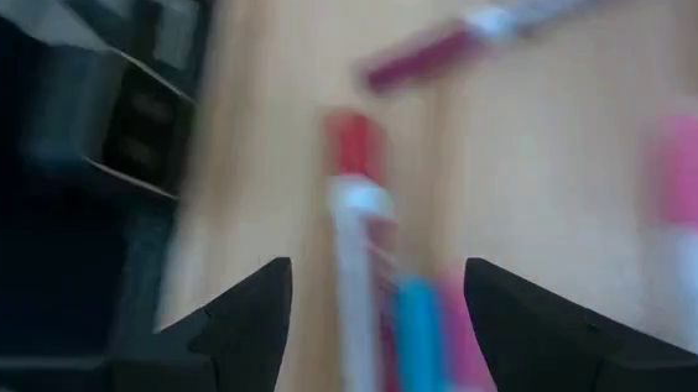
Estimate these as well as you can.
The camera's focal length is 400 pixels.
### How far off is the spot at column 177, row 297 from whoever took this picture?
Options: 0.338 m | 0.159 m
0.159 m

### Distance from camera to the spot at column 385, row 163 minus distance to the spot at column 511, row 323: what is it?
Options: 0.072 m | 0.019 m | 0.037 m
0.072 m

### Which of these is closer to the viewer: the spot at column 318, row 245 or the spot at column 569, row 360?
Options: the spot at column 569, row 360 | the spot at column 318, row 245
the spot at column 569, row 360

### Depth comparison between the spot at column 219, row 260 and the spot at column 510, row 233: which is farther?
Options: the spot at column 219, row 260 | the spot at column 510, row 233
the spot at column 219, row 260

